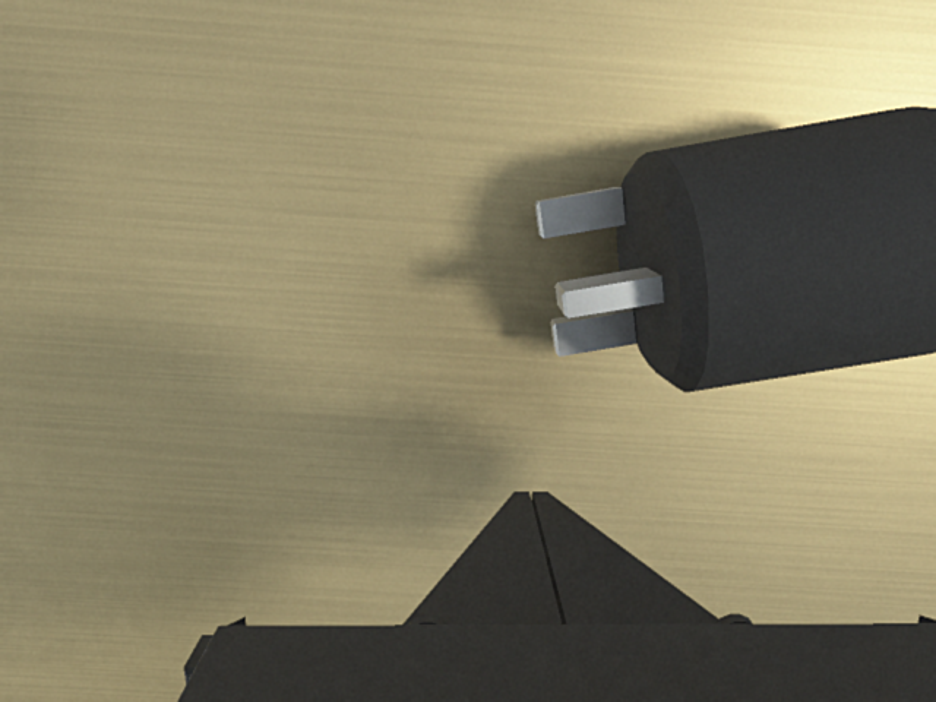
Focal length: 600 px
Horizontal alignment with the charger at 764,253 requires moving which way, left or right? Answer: right
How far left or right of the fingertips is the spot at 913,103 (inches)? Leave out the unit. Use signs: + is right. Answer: 3
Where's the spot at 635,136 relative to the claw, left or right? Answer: right
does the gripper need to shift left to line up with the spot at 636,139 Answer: no
